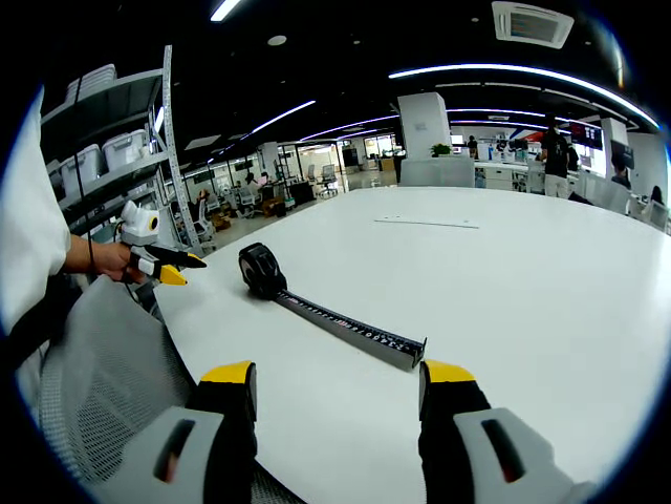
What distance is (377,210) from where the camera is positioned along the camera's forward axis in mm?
735

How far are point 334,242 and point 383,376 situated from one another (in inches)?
15.19

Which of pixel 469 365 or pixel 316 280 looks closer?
pixel 469 365

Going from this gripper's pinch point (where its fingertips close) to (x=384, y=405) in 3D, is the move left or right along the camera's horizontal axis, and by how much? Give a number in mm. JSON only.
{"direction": "right", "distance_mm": 35}

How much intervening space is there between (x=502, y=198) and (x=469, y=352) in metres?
0.78

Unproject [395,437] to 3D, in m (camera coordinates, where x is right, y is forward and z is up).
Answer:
(0.044, 0.128, -0.138)

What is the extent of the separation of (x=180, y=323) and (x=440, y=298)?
1.421 ft

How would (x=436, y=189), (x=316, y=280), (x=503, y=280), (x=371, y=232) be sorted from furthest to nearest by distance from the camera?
(x=436, y=189)
(x=371, y=232)
(x=316, y=280)
(x=503, y=280)

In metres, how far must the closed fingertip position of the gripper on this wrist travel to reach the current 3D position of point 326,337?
0.13

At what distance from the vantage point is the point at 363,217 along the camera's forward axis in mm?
686

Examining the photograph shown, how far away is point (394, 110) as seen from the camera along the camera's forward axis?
15.542ft

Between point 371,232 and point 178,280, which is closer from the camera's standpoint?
point 178,280

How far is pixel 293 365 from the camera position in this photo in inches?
8.58

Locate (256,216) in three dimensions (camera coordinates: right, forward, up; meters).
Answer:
(-1.996, 5.043, 1.044)

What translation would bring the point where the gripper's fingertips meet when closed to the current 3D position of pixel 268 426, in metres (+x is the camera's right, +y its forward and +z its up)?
(-0.066, 0.024, -0.087)

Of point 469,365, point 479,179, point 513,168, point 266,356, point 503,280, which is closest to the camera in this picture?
point 469,365

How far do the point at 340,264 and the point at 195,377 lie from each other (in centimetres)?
31.4

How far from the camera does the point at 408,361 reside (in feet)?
0.63

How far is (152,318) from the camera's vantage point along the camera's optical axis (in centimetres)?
30.8

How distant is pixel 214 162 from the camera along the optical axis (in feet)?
15.95

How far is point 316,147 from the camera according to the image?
511.5 centimetres

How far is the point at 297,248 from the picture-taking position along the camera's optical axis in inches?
21.42

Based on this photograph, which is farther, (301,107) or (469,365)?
(301,107)

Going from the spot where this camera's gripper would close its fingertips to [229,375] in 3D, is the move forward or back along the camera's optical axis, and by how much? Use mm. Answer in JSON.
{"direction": "back", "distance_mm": 45}

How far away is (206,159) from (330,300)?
6.31 m

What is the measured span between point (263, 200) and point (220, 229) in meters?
1.27

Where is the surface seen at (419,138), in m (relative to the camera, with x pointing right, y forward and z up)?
(1.963, 4.542, 2.952)
